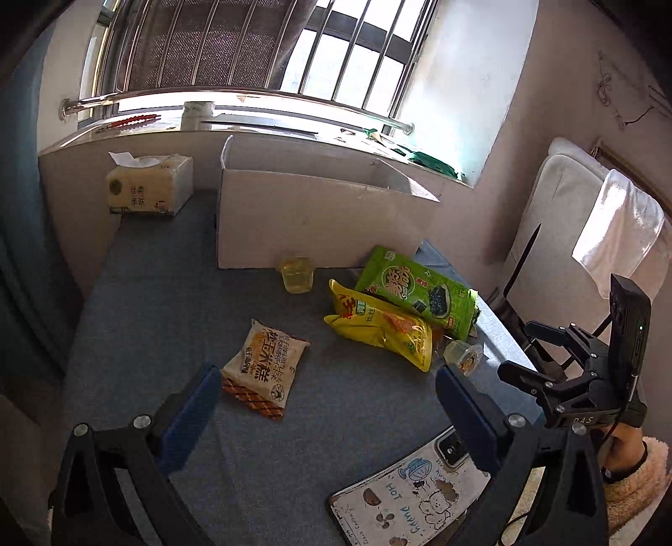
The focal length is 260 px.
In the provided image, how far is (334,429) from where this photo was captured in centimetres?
18.3

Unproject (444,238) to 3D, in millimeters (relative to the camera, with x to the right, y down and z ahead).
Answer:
(380, -178, 802)

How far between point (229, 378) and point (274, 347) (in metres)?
0.05

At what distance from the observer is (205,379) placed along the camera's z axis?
3.48 inches

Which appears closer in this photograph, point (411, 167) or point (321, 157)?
point (321, 157)

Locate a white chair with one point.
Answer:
(556,217)

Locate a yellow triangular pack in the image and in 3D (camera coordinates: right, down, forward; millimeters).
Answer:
[382, 326], at (50, 34, 245)

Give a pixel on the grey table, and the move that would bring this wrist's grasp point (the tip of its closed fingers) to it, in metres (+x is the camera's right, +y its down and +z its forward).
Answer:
[168, 303], offset (-0.164, -0.023, 0.093)

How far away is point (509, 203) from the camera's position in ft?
2.60

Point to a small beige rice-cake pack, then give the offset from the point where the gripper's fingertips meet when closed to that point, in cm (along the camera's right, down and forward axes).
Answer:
(265, 370), offset (-5.1, 2.6, 5.8)

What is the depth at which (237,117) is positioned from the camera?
1.797 feet

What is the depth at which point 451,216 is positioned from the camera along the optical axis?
0.74 m

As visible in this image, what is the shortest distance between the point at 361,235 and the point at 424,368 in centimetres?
17.8

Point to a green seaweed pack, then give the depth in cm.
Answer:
(414, 290), 29.7 cm

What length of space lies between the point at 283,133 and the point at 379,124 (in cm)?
75.7

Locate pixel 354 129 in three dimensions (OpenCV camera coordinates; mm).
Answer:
(101, -696, 958)

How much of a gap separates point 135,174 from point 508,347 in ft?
2.03

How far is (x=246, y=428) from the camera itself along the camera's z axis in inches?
6.46

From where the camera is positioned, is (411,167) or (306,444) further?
(411,167)

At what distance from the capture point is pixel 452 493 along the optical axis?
0.14 m

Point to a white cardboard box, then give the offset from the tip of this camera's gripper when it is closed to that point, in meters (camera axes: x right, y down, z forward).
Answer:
[319,219], offset (-0.013, -0.116, 0.152)

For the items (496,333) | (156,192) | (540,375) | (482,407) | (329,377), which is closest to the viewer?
(482,407)

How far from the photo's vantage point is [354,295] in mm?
280
